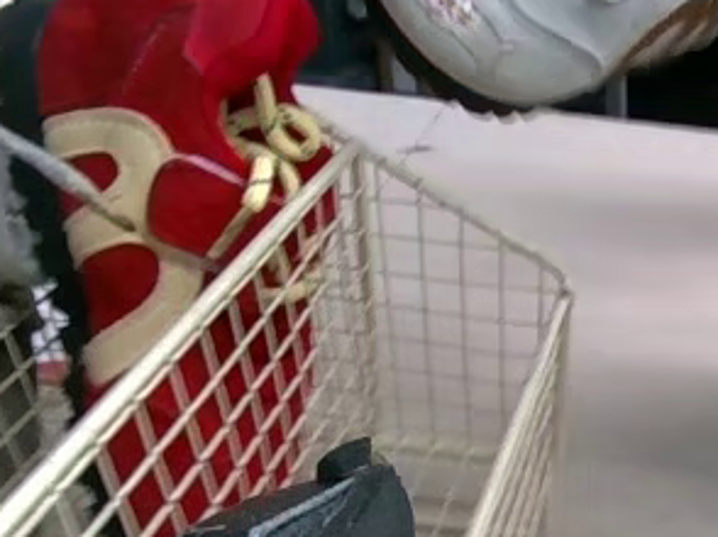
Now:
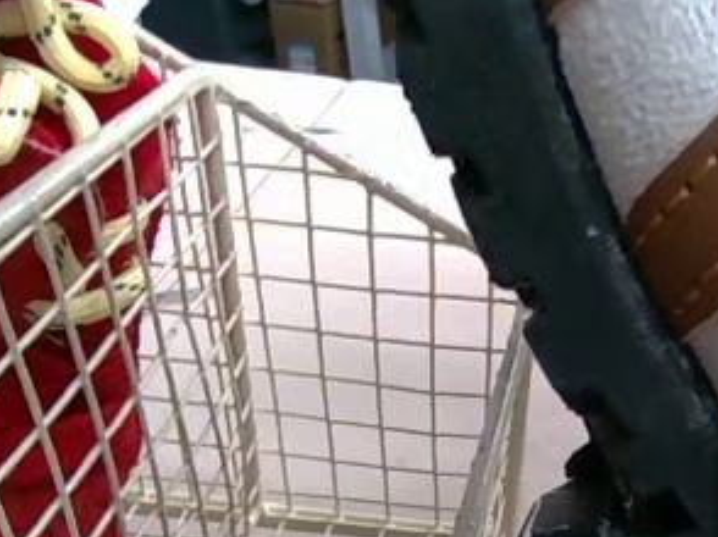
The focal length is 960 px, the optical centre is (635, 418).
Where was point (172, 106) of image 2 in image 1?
[341, 168]
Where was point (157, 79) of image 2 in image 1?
[332, 151]
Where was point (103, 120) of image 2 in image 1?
[304, 180]
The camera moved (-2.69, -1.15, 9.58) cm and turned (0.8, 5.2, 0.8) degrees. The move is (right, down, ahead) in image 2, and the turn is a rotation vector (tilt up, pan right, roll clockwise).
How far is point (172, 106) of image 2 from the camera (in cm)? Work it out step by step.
Same point in image 1: (341, 168)
Lens distortion: small
Without the rotation = (341, 168) rotated by (-0.8, -5.2, -0.8) degrees = (240, 179)
Disparity in y = 179 - 106 = 73 px
Pixels from centre = 179 - 418 = -239 px
Depth = (focal length · move down - pixels from centre · move ahead) / disparity = (960 · (-1.15) - (-239) · 9.58) / 73 = (-1104 - (-2289.62)) / 73 = 1185.62 / 73 = 16.2 cm
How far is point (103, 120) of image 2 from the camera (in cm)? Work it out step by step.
Same point in image 1: (304, 180)
Lens distortion: too large to triangulate
Estimated depth ≈ 16.5 cm
